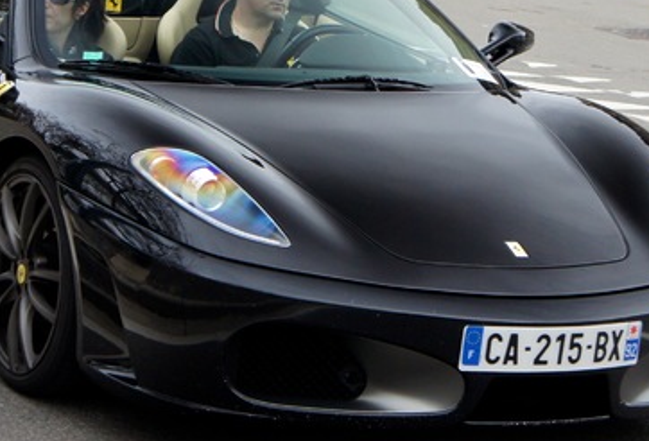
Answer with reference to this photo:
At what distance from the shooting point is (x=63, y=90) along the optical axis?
16.9 feet

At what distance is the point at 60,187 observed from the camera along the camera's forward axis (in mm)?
4823

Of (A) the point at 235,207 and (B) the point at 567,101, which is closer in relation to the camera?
(A) the point at 235,207

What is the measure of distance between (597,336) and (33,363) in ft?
4.74

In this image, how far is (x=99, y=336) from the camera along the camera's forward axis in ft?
15.3

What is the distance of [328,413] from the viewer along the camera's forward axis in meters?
4.50

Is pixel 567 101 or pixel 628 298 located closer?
pixel 628 298

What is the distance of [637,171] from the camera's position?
5270 mm

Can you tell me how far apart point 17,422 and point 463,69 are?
1.86 meters

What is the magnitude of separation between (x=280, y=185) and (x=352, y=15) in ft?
4.52

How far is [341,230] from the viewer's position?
4.61m

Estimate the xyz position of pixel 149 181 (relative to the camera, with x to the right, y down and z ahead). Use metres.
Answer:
(-0.42, -0.09, 4.66)

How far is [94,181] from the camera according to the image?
15.5ft

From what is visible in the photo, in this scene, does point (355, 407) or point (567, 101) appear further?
point (567, 101)

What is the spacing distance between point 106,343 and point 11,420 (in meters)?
0.38

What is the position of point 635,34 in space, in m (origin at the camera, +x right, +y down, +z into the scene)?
(2.62, -1.56, 16.50)

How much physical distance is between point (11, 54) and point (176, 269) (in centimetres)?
128

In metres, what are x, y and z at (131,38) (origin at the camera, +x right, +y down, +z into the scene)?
(-0.57, -0.54, 5.76)

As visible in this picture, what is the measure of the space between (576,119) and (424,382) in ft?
4.53

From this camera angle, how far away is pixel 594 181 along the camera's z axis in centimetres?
516

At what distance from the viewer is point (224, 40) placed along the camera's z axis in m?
5.66
